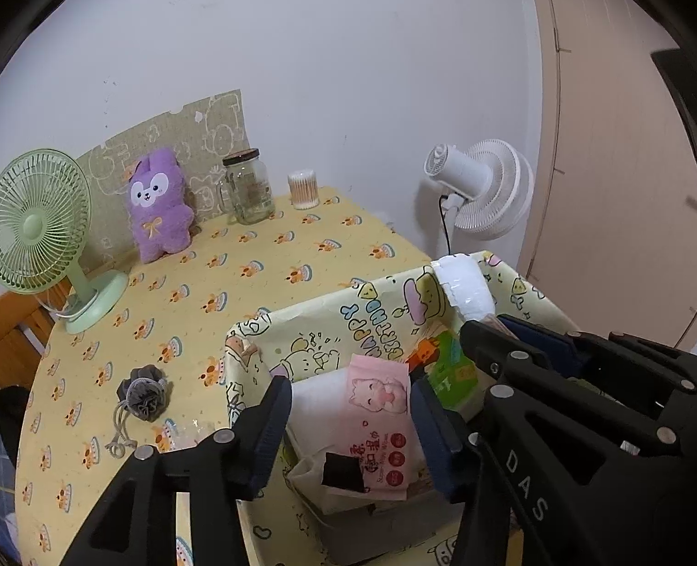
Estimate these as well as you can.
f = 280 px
So how far away from us is the grey pom-pom located at (x=143, y=398) in this picture?
A) 30.3 centimetres
B) 18.9 centimetres
C) 48.6 centimetres
B
What's the range from the camera to the cotton-swab cup located at (x=304, y=190)?
A) 52.9 centimetres
B) 253.3 centimetres
C) 24.2 centimetres
D) 115.8 centimetres
A
depth from camera for the yellow cartoon-print storage box located at (x=345, y=320)
A) 53.9 centimetres
B) 37.0 centimetres
C) 17.4 centimetres
D) 25.3 centimetres
C
Work out how far the green packet located at (x=451, y=370) is from the camera's viewpoint.
A) 16.0 centimetres
B) 76.0 centimetres
C) 165.9 centimetres
D) 34.8 centimetres
A
is the spot at pixel (x=138, y=361) closer than 40 centimetres to the camera
A) No
B) Yes
B
For this image, determine the depth of the purple plush toy located at (x=160, y=203).
A) 93.1 centimetres
B) 42.8 centimetres
B
Given 200 centimetres, is the spot at pixel (x=520, y=262) nearer the camera than that?
A) No
B) Yes
B
